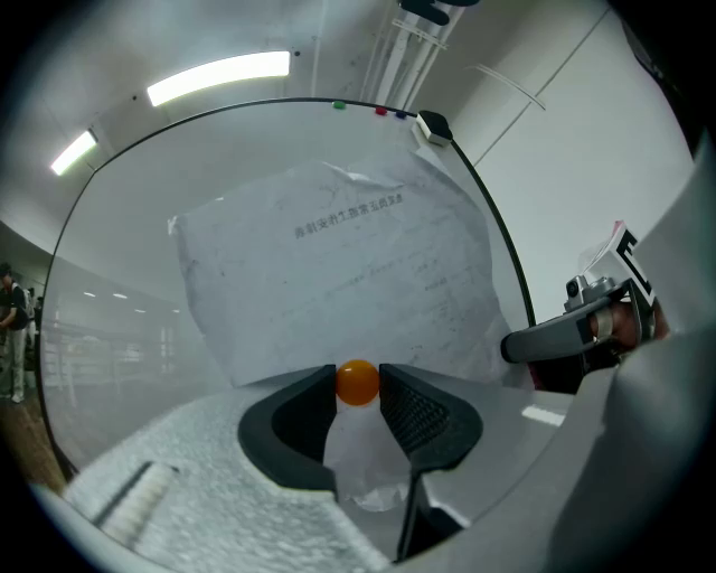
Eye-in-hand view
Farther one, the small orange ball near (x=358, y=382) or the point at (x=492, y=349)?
The point at (x=492, y=349).

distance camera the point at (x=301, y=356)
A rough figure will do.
136 mm.

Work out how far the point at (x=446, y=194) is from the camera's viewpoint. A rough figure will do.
237 mm.

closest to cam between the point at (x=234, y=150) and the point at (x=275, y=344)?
The point at (x=275, y=344).

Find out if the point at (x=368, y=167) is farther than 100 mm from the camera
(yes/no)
Yes.

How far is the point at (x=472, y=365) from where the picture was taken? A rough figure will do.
163 mm.

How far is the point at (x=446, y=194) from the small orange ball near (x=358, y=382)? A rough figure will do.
290 mm.

